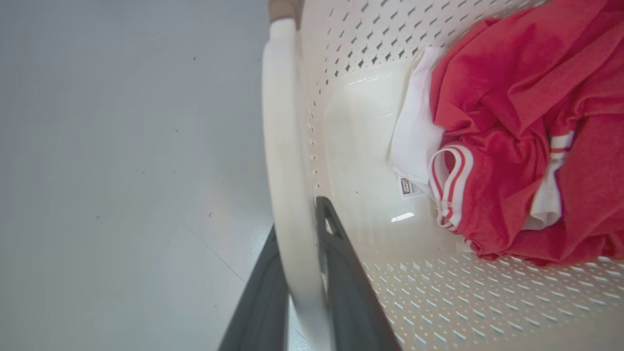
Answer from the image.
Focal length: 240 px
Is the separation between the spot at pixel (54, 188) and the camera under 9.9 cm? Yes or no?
No.
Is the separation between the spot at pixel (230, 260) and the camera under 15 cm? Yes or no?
No.
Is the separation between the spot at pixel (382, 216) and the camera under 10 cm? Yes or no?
No.
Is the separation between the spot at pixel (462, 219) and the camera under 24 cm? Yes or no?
Yes.
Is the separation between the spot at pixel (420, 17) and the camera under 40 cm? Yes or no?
Yes.
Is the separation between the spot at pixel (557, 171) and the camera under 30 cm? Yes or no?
Yes.
